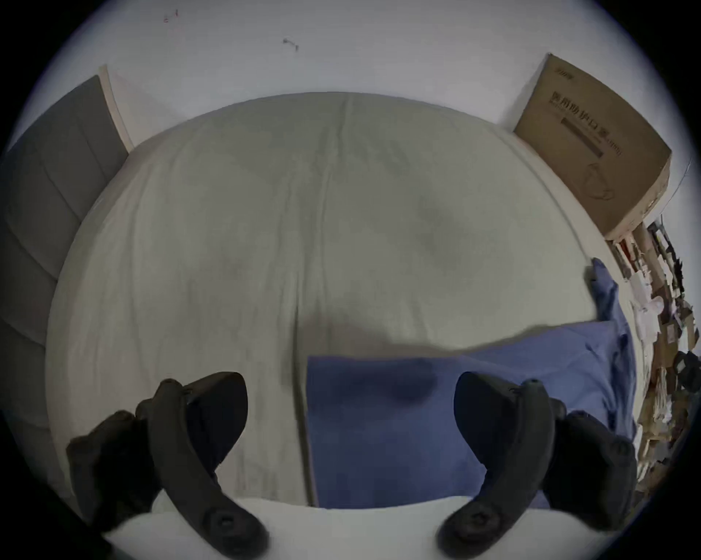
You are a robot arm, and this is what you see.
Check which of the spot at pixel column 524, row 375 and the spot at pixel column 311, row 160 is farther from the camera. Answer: the spot at pixel column 311, row 160
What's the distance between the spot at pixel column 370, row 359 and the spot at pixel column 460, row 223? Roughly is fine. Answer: 17 cm
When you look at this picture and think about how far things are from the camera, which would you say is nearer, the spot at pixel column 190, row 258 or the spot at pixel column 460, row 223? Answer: the spot at pixel column 190, row 258
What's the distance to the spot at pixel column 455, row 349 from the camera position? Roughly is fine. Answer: 14 cm
